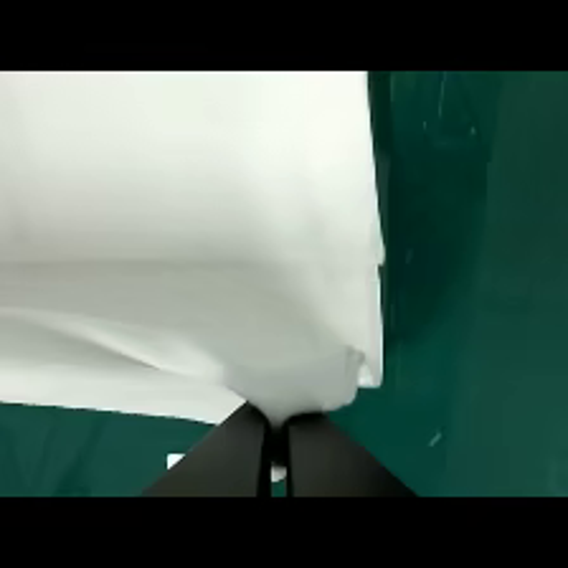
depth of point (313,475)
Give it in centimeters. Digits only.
11.3
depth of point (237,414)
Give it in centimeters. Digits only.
14.4
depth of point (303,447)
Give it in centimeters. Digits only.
12.5
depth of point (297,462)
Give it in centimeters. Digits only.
12.2
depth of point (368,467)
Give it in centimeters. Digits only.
11.5
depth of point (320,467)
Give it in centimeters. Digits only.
11.5
